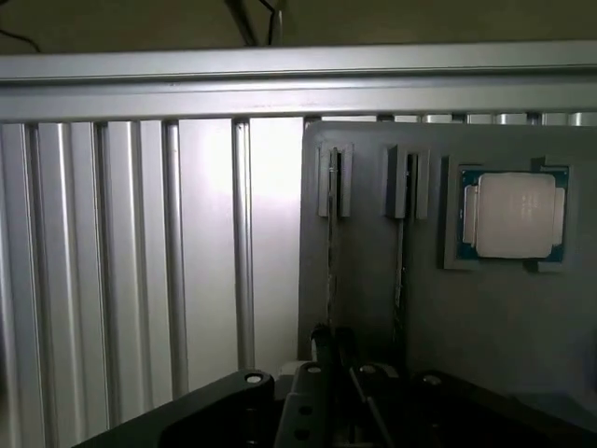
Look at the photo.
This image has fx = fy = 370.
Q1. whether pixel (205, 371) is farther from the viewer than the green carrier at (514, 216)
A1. Yep

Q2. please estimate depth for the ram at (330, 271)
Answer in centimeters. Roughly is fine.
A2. Roughly 19 cm.

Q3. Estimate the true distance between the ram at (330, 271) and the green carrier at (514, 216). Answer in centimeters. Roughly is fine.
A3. Straight line: 9 cm.

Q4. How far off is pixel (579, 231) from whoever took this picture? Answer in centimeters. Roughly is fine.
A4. I'd estimate 19 cm.

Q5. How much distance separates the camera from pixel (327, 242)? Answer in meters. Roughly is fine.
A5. Roughly 0.19 m.

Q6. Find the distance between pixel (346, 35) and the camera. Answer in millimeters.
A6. 1003 mm from the camera.

